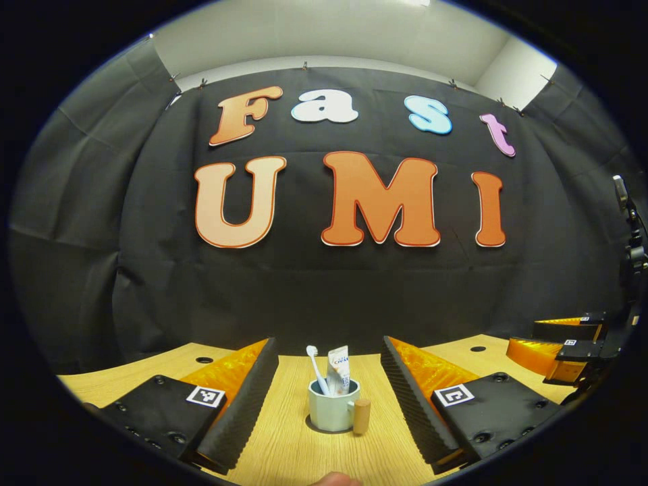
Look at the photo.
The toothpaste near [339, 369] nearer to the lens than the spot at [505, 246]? Yes
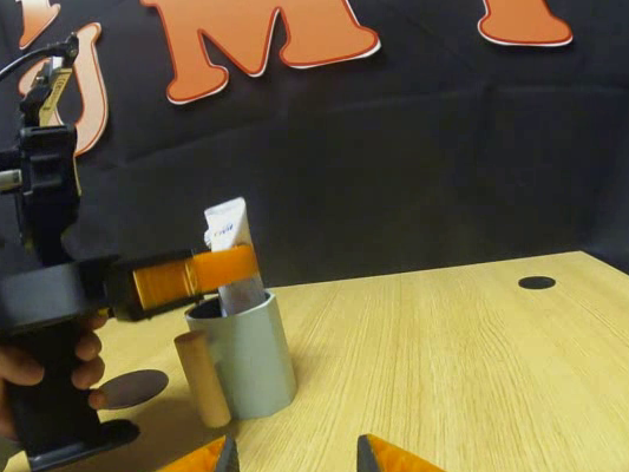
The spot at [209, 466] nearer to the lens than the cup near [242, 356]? Yes
